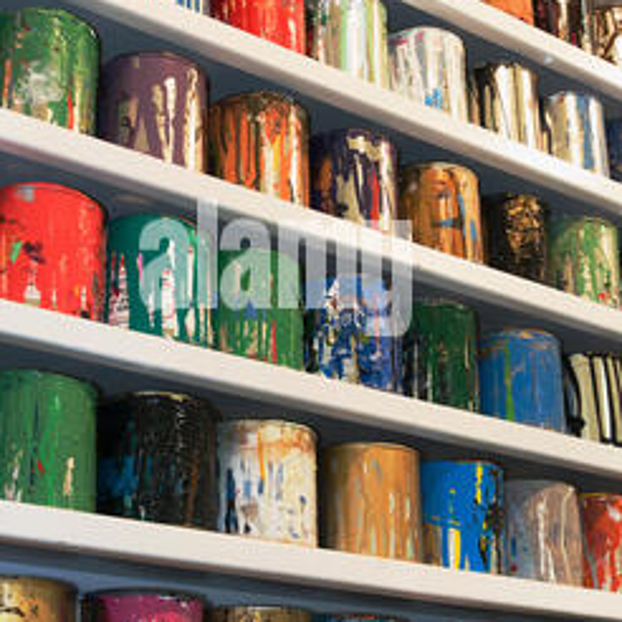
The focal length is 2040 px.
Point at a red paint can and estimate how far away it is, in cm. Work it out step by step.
Location: (49, 249)
Endpoints: (11, 185), (92, 319)
Size in pixels = √((92 - 11)² + (319 - 185)²) = 157 px
Real size ≈ 14.0 cm
Depth = focal length · real size / size in pixels = 2040 · 14.0 / 157 = 181.9 cm
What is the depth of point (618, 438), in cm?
222.4
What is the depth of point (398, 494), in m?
1.98
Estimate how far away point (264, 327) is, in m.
1.94
